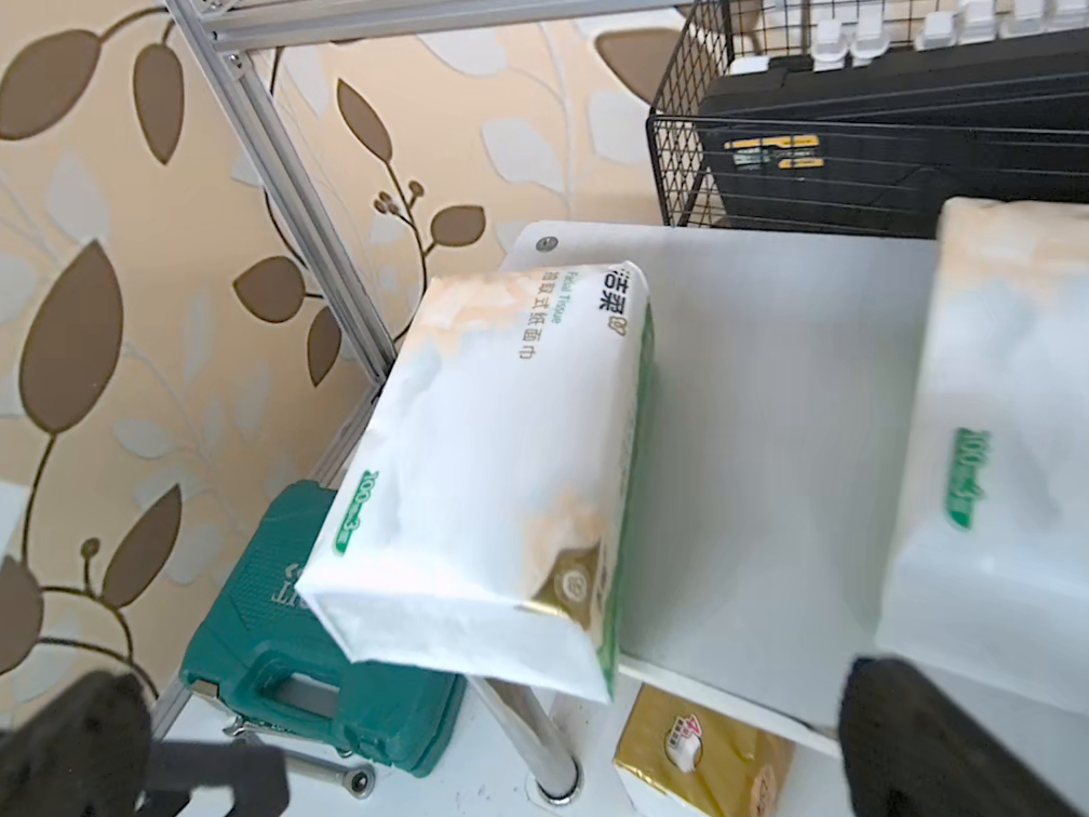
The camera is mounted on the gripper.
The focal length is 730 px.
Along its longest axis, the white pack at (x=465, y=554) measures 13.4 cm.
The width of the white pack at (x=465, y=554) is 8.7 cm.
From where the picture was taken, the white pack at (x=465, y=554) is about 19.7 cm away.
